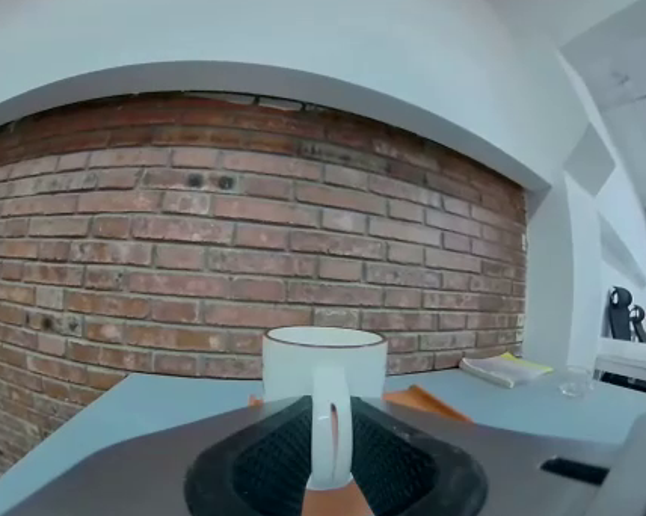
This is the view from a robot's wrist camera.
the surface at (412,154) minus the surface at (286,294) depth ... 0.133 m.
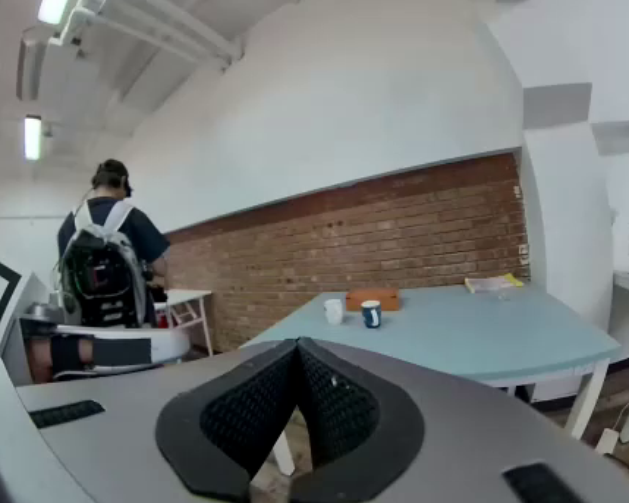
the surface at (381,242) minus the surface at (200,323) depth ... -0.858 m.
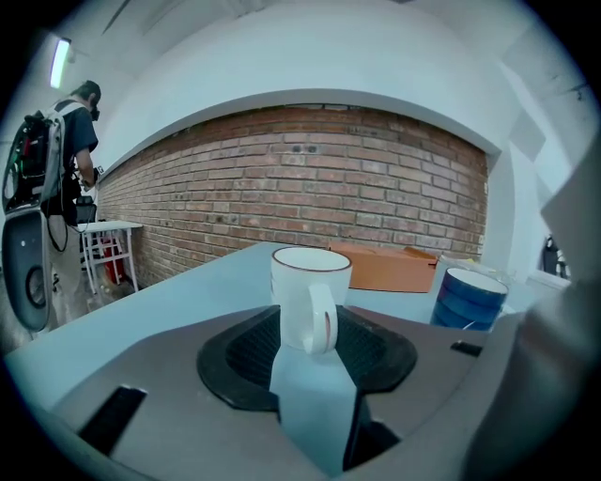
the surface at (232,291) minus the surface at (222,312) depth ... 0.054 m.
